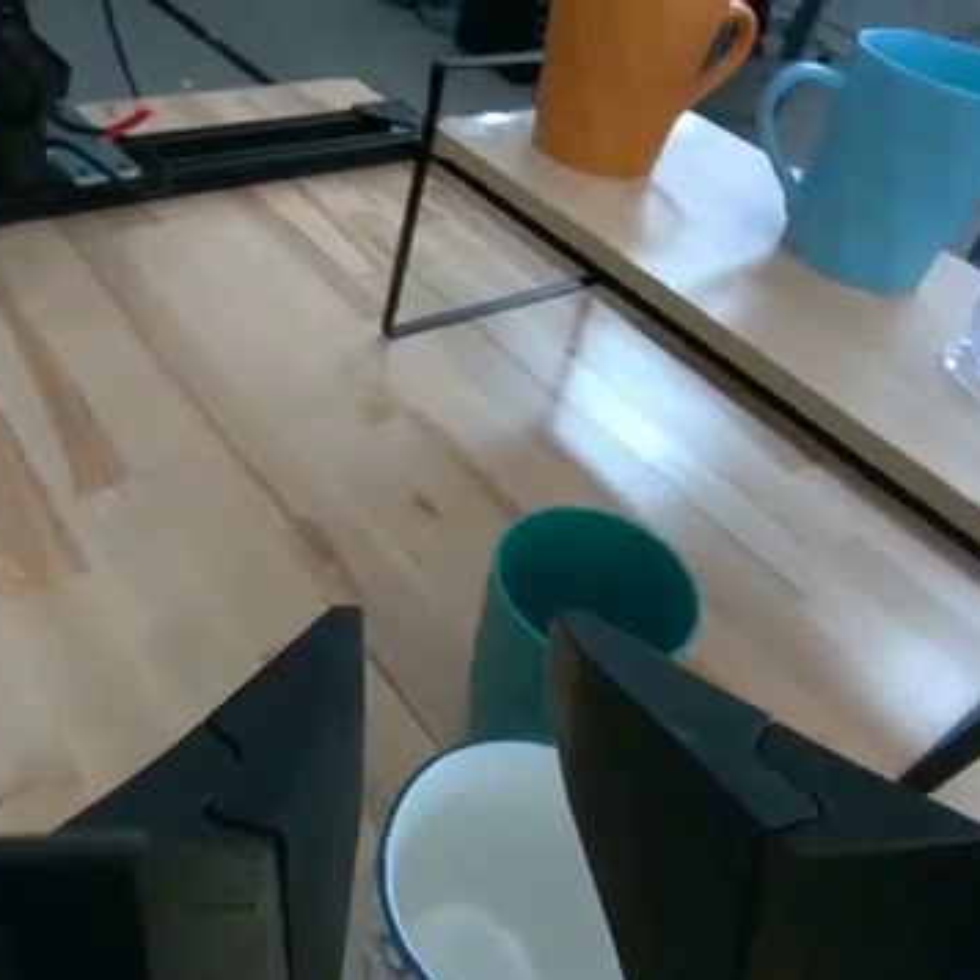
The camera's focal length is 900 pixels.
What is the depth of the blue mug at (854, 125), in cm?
40.5
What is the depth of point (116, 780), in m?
0.351
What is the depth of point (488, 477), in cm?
51.8
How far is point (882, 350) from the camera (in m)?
0.398
